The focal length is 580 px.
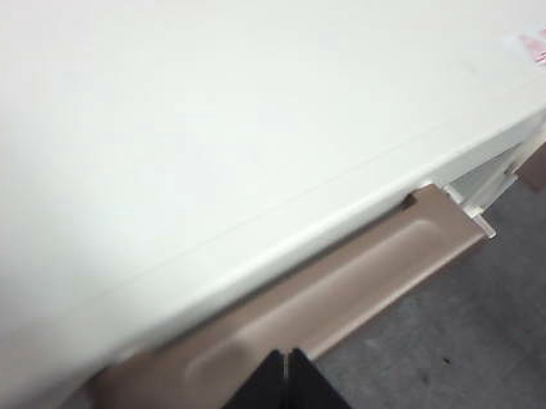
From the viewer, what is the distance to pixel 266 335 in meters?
0.16

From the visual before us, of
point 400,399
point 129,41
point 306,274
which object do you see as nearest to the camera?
point 306,274

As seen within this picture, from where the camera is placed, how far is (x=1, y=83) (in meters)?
0.17

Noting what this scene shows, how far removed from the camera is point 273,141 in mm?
183

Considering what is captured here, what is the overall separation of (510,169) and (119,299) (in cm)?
23.2

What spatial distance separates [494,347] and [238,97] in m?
0.31

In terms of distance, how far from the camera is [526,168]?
0.30 meters

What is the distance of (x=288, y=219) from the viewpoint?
0.548ft

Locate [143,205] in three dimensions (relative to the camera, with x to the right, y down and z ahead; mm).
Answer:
(-35, 0, 157)

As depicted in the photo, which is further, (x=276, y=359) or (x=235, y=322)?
(x=235, y=322)

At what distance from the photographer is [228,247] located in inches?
6.14

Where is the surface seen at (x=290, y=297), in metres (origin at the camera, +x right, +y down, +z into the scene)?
(0.005, 0.027, 0.166)

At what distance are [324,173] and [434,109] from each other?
2.34 inches

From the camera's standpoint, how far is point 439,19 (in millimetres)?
250

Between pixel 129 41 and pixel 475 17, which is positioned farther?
pixel 475 17

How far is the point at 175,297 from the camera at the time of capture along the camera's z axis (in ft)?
0.47

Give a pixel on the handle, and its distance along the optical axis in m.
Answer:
(316, 300), 0.167 m

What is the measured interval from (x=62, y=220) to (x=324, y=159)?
80mm
